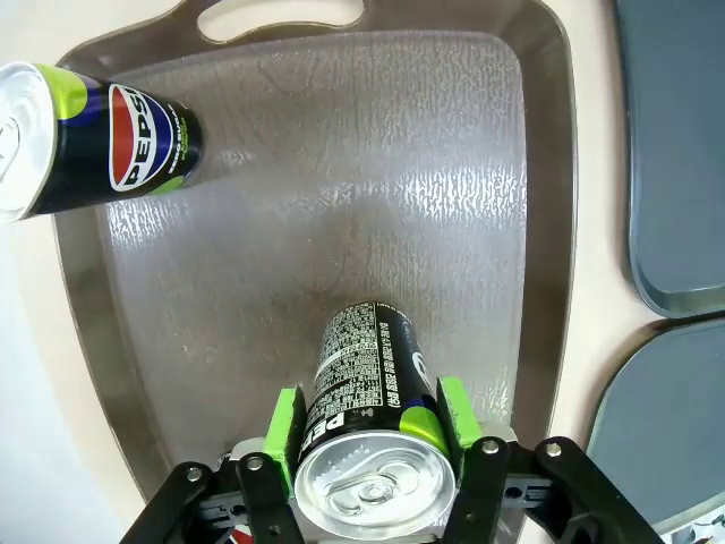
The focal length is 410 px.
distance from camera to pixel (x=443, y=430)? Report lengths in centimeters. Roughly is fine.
12
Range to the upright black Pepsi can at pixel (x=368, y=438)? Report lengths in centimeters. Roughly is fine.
11
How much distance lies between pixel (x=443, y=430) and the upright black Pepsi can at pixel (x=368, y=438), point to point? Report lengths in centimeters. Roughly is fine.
3
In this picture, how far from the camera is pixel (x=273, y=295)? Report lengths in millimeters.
222
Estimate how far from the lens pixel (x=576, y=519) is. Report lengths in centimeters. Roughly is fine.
8
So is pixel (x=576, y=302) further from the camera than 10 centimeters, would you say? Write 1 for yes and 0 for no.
1
